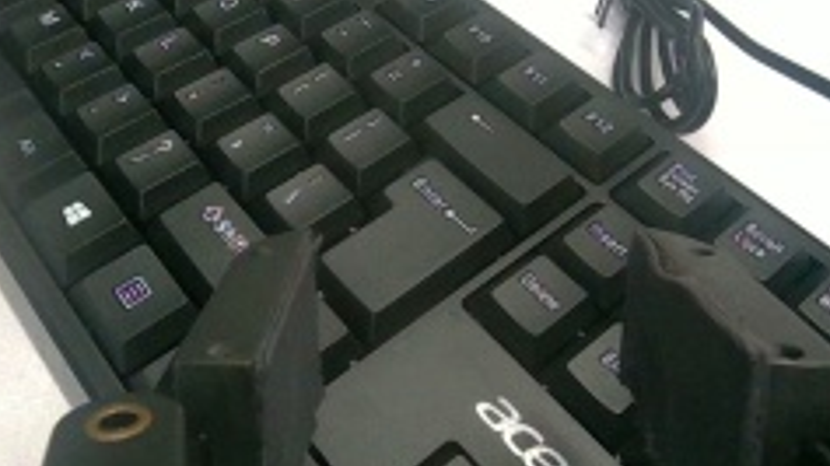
(1) How much jaw opening does the key at pixel 439,233 require in centimeters? Just the number.
Solution: 2.0
(2) Measure how far the key at pixel 439,233 and the keyboard at pixel 201,75 are from each other. Answer in centimeters. Just the number.
Solution: 7.1
(3) Can you tell how far the key at pixel 439,233 is from the camera in centimeters? Just the number.
Solution: 14.8
(4) The key at pixel 439,233 — real length in centimeters? Just the number.
Solution: 3.6
